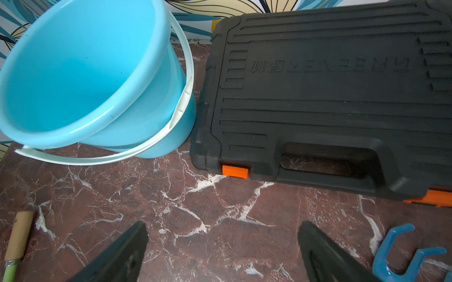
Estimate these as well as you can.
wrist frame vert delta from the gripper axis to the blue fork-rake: Down: 14 centimeters
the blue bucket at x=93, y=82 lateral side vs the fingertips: Left
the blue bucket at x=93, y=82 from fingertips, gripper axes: Left: 23 centimeters, up: 5 centimeters, forward: 23 centimeters
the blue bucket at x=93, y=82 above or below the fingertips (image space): Above
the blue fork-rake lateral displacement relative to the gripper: Right: 20 centimeters
